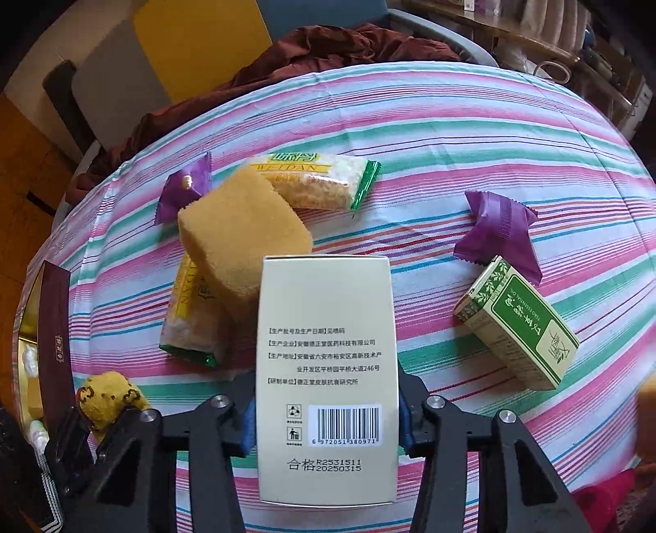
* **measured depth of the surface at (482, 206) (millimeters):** 117
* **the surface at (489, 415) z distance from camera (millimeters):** 105
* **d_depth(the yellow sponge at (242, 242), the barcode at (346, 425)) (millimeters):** 44
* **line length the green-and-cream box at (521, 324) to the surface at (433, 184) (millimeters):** 115
